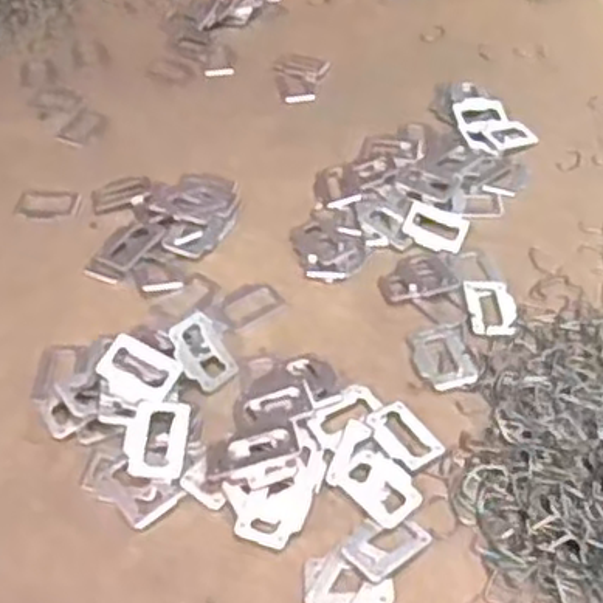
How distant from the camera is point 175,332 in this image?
2.202ft

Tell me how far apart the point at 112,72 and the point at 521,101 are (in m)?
0.416

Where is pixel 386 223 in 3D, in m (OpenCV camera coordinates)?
(0.071, -0.065, 0.788)

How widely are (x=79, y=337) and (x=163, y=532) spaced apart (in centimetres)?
18.7

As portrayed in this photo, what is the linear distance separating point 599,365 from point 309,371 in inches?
8.24

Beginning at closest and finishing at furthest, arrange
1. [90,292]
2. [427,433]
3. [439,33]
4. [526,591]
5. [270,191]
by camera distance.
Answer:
[526,591], [427,433], [90,292], [270,191], [439,33]

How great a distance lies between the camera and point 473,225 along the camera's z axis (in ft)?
2.597

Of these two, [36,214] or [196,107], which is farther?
[196,107]

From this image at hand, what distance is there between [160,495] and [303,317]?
18.0 cm

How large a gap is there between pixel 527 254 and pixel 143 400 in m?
0.334

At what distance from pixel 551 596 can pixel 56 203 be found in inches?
20.31

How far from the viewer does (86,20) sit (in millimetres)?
1058

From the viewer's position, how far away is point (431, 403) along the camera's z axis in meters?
0.661

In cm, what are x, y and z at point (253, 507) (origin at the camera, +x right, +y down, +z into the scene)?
(-3.0, 12.8, 59.7)

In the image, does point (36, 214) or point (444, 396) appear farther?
point (36, 214)

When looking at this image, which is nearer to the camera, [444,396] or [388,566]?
[388,566]

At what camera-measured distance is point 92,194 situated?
32.80 inches

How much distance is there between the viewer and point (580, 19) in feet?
3.409

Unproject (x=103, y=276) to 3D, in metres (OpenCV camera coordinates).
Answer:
(-0.157, -0.020, 0.760)

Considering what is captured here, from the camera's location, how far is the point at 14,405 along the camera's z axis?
2.211 ft

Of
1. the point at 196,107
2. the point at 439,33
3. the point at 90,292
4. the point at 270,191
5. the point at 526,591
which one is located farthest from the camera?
the point at 439,33

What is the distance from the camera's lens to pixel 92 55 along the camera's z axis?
3.288 ft

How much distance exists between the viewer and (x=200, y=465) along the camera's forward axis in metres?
0.627
